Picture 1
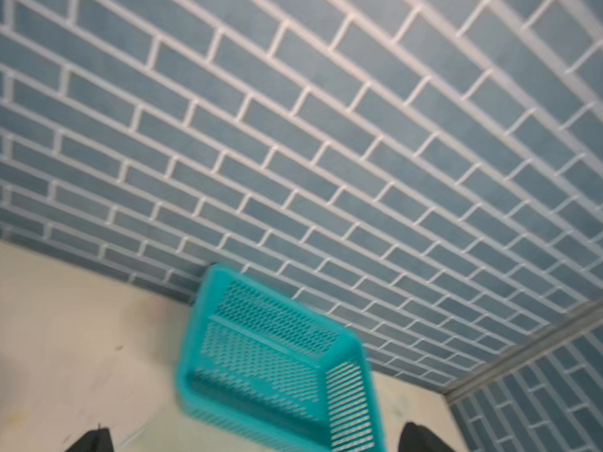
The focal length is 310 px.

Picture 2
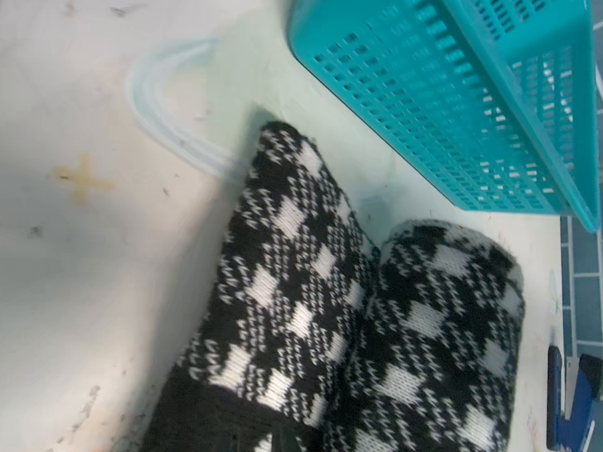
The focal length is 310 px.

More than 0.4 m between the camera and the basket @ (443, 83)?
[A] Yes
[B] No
[B] No
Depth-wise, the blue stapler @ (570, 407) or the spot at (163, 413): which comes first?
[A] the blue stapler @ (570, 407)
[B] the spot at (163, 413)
[B] the spot at (163, 413)
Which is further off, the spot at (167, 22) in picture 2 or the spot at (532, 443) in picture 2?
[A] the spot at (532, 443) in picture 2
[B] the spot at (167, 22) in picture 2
[A] the spot at (532, 443) in picture 2
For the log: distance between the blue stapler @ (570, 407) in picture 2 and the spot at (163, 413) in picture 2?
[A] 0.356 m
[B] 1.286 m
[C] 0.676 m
[C] 0.676 m
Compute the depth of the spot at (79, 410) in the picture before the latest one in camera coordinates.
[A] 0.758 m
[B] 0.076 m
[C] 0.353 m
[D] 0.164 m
[C] 0.353 m
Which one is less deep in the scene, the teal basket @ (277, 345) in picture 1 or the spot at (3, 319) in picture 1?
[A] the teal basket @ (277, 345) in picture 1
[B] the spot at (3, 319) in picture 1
[B] the spot at (3, 319) in picture 1
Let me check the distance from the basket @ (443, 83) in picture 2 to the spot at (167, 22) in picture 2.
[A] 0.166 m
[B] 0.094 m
[A] 0.166 m
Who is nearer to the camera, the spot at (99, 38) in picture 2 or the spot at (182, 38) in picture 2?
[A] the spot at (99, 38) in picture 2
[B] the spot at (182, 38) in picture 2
[A] the spot at (99, 38) in picture 2
